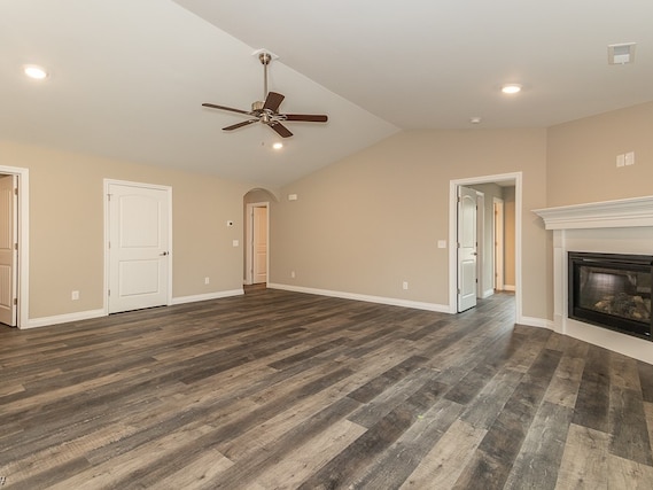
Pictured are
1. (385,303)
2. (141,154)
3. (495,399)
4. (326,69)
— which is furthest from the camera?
(385,303)

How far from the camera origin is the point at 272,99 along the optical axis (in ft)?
10.0

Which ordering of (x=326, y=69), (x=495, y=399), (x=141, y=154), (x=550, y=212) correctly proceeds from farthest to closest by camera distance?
1. (x=141, y=154)
2. (x=550, y=212)
3. (x=326, y=69)
4. (x=495, y=399)

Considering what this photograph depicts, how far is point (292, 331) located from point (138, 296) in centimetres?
292

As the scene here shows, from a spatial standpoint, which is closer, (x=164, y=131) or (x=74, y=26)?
(x=74, y=26)

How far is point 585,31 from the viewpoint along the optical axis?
2521mm

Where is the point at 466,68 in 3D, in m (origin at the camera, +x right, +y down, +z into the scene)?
(1.27, -1.61, 3.20)

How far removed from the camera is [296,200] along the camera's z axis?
25.3 feet

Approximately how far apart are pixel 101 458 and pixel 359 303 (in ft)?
16.0

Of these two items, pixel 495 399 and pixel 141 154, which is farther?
pixel 141 154

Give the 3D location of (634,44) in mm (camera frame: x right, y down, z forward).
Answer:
(2256, -1478, 2646)

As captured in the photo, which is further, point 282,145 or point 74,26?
point 282,145

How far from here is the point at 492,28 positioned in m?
2.55

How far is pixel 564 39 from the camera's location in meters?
2.63

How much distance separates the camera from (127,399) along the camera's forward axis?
250 cm

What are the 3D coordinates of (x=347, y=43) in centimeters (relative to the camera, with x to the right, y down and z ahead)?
(17, -172, 295)

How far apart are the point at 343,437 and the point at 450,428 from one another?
693mm

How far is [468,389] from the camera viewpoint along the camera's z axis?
2.80m

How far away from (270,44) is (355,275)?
449 centimetres

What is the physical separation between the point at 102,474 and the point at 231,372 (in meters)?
1.38

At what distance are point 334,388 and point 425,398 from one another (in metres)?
0.69

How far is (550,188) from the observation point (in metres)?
4.71

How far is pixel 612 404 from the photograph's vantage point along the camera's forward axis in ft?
8.50
